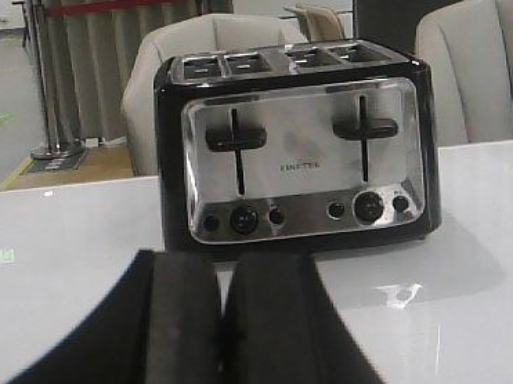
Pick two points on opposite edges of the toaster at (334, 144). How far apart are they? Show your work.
True size: about 24.3 cm
Opposite edges: (159, 160), (433, 136)
Size in the image = sqrt((433 - 159)^2 + (160 - 136)^2) = 275 px
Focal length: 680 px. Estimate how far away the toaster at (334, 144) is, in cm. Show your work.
Depth = focal length * true size / size in the image = 680 * 24.3 / 275 = 60.1 cm
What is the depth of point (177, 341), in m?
0.092
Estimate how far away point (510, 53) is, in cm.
139.1
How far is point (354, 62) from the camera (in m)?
0.632
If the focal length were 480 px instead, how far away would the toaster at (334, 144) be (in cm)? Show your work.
Depth = focal length * true size / size in the image = 480 * 24.3 / 275 = 42.4 cm
